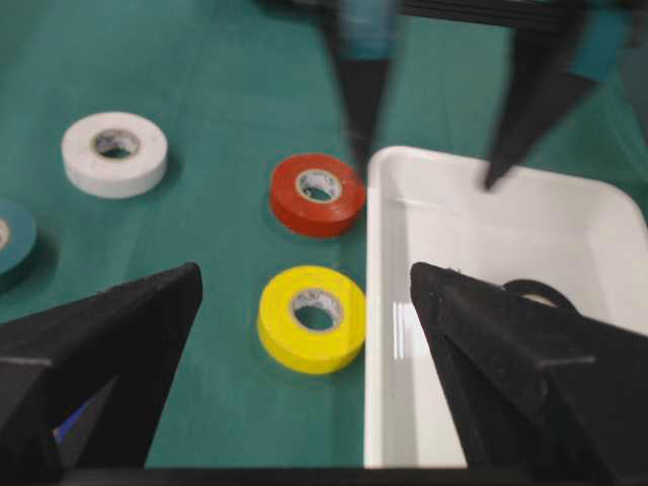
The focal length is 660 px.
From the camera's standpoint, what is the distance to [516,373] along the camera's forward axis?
9.5 cm

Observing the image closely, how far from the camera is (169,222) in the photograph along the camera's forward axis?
0.468m

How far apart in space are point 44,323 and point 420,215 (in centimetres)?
43.4

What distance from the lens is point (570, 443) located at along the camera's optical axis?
7.9 cm

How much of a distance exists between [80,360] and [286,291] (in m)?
0.335

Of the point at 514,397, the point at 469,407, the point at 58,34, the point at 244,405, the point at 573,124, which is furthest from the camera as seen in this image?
the point at 573,124

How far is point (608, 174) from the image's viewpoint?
0.599 m

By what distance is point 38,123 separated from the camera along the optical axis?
0.505m

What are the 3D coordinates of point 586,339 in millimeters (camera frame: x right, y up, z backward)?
(39, -13, -95)

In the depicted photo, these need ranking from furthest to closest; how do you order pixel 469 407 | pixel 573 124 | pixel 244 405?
pixel 573 124 → pixel 244 405 → pixel 469 407

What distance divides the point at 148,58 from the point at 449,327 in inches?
20.47

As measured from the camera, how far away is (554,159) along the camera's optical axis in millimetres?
599

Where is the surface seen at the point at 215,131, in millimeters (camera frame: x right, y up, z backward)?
(-86, 99, -538)

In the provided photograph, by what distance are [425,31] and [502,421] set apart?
64.3 cm

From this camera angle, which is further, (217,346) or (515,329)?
(217,346)

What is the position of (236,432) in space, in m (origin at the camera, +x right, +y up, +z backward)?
(-0.048, -0.104, -0.379)

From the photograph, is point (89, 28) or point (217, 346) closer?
point (217, 346)

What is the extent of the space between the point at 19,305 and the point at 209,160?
0.182 m

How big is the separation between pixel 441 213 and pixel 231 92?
21.1 cm

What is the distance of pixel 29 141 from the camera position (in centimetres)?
49.2

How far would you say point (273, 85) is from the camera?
1.938ft

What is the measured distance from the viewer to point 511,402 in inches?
3.86
